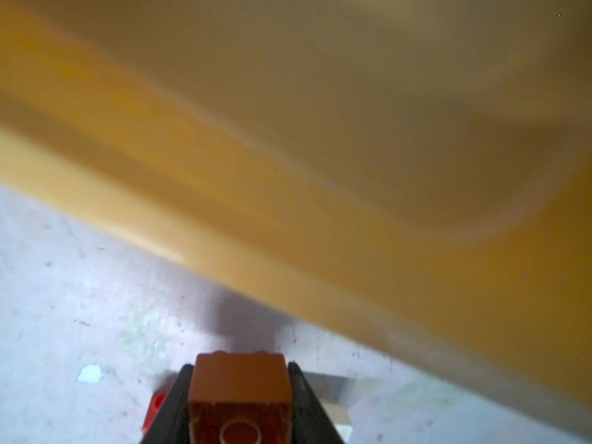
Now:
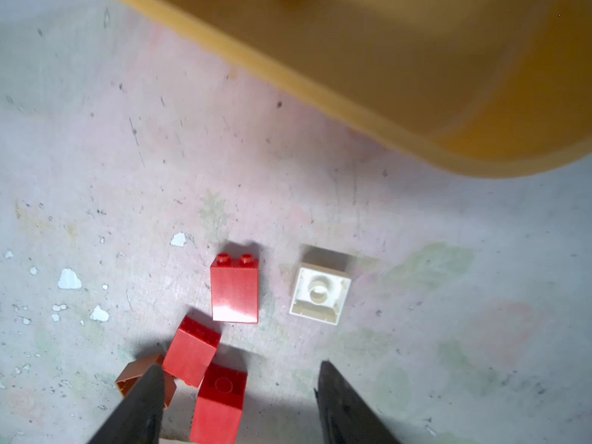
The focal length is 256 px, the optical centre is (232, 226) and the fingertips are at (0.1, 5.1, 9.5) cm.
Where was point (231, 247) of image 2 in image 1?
[175, 379]
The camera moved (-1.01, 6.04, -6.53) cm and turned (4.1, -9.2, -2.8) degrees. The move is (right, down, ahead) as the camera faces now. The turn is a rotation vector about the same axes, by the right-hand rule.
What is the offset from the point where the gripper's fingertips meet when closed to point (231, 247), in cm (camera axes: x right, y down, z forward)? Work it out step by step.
In image 1: (175, 379)
Lens distortion: small
Without the rotation = (175, 379) rotated by (-4.1, 9.2, 2.8) degrees = (207, 399)
Disparity in y = 399 - 247 = 152 px
Pixels from centre = 399 - 226 = 173 px
Depth = (focal length * move down - pixels from centre * move ahead) / disparity = (256 * 6.04 - 173 * (-6.53)) / 152 = (1546.24 - (-1129.69)) / 152 = 2675.93 / 152 = 17.6 cm
Right of the camera = (x - centre x) * depth / focal length = (231 - 232) * 17.6 / 256 = -0.1 cm
Down from the camera = (y - centre y) * depth / focal length = (247 - 226) * 17.6 / 256 = 1.4 cm
From the fingertips = (right, down, depth) - fingertips = (-0.1, 1.4, 17.6) - (0.1, 5.1, 9.5) = (-0.2, -3.7, 8.1) cm
If I closed now, would that point be between the fingertips? no
